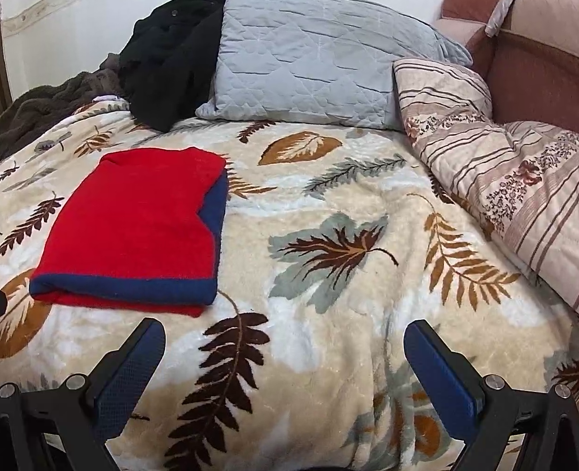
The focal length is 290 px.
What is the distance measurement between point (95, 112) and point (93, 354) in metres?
0.736

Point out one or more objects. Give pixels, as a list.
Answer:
- striped floral pillow (534, 179)
- reddish headboard (567, 62)

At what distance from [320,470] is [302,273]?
0.595ft

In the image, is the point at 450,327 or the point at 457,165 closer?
the point at 450,327

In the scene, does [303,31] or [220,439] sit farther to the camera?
[303,31]

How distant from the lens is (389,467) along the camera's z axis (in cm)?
16.2

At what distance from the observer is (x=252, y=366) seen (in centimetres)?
21.0

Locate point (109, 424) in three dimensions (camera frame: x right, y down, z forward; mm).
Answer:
(-52, 55, 57)

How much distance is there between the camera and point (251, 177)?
433 millimetres

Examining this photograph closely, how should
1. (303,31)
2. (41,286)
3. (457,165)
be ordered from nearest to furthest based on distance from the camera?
1. (41,286)
2. (457,165)
3. (303,31)

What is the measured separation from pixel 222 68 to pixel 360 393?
643mm

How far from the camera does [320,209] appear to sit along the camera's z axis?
0.356 m

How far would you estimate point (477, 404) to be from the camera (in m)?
0.056

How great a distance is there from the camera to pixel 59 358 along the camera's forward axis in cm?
18.5

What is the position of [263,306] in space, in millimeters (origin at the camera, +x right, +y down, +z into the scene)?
(-23, 63, 249)

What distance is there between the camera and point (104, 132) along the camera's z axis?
0.574m

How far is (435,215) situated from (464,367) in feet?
0.955

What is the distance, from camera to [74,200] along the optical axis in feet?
0.908
